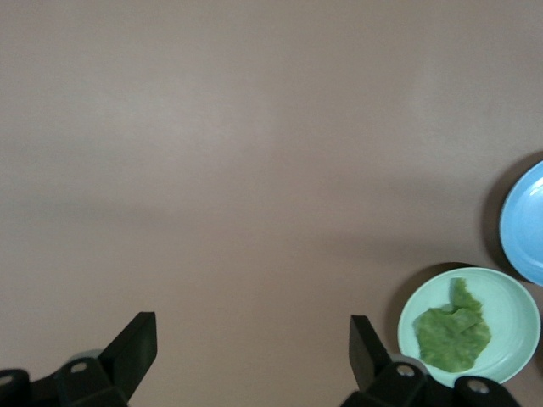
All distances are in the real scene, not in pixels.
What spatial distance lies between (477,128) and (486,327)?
0.970 ft

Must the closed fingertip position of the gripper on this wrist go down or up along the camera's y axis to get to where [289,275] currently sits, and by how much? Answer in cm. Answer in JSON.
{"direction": "down", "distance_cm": 4.5}

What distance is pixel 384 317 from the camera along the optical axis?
1.682ft

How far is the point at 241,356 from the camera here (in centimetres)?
54.0

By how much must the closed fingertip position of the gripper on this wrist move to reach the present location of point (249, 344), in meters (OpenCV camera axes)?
(-0.029, 0.163, 0.372)

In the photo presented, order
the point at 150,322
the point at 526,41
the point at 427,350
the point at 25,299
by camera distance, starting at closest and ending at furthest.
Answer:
the point at 150,322
the point at 526,41
the point at 427,350
the point at 25,299

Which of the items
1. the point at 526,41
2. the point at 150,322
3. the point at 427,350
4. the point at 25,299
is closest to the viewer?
the point at 150,322

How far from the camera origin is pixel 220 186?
1.627 feet

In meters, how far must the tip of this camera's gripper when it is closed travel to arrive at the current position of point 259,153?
0.35

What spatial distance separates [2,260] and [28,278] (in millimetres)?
51

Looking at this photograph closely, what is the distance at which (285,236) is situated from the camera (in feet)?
1.65

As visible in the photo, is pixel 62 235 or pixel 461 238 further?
pixel 62 235

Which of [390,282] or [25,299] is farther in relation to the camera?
[25,299]

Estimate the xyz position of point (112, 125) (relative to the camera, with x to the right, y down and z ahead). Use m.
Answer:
(-0.243, -0.124, 0.492)

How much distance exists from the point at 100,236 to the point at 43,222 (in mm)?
97

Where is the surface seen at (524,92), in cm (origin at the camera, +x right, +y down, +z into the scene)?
(34.2, -15.6, 44.5)

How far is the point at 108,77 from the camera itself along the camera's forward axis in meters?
0.48

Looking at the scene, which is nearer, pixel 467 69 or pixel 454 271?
pixel 467 69

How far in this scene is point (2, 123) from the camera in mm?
503

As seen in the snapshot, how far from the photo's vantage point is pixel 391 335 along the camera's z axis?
20.35 inches

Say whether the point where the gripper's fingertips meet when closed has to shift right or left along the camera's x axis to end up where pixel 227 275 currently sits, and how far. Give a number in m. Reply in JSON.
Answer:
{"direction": "left", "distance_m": 0.063}

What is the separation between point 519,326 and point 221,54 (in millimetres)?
591

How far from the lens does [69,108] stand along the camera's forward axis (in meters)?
0.49

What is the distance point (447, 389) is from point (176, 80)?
48.5 cm

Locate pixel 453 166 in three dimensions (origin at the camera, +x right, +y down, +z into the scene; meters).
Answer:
(0.257, -0.058, 0.468)

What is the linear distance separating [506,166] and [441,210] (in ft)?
0.35

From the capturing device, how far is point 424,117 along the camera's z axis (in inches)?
18.09
